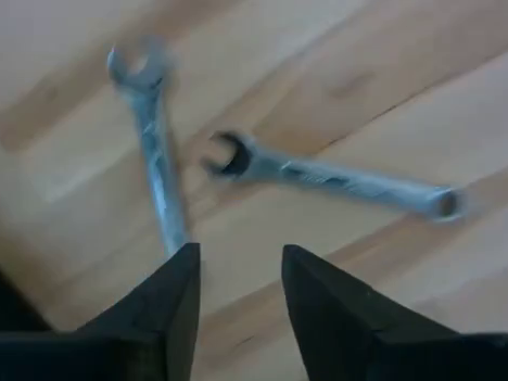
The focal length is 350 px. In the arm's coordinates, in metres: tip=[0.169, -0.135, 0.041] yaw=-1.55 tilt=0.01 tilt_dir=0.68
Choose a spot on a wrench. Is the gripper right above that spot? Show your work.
Wrench: pixel (256, 163)
Going straight down, the gripper lands at: (234, 203)
Error right in the image ≈ 0.009 m
Error up in the image ≈ 0.019 m
Image right, in the arm's axes = (cos(yaw), sin(yaw)) = (cos(-1.55), sin(-1.55)) = (0.021, -1.000)
Image up, in the arm's axes = (-sin(yaw), cos(yaw)) = (1.000, 0.021)
Move = error right * image right + error up * image up = 0.009 * (0.021, -1.000) + 0.019 * (1.000, 0.021) = (0.019, -0.009) m
Goal = tip + move = (0.169, -0.135) + (0.019, -0.009) = (0.188, -0.144) m
Length of the move = sqrt(0.019^2 + (-0.009)^2) = 0.021 m
Lined up (within 0.02 m)? 0.021 >= 0.02, so no
